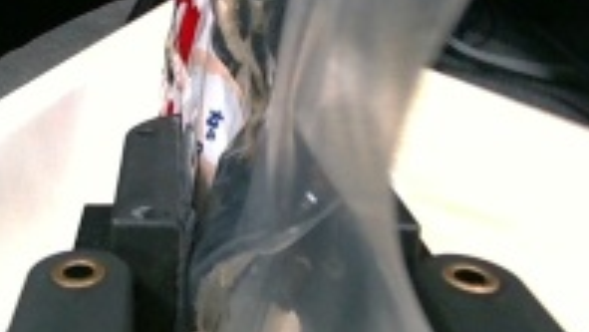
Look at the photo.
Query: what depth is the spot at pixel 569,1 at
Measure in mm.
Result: Approx. 1537 millimetres.
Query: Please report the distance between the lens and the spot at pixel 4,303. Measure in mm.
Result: Approx. 235 millimetres.
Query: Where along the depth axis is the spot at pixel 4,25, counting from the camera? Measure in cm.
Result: Approx. 108.6 centimetres.
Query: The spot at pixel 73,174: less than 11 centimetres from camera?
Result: No.
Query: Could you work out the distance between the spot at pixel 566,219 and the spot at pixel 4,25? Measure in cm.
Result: Approx. 101.7 centimetres.
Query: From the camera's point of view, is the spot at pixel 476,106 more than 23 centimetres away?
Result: Yes.
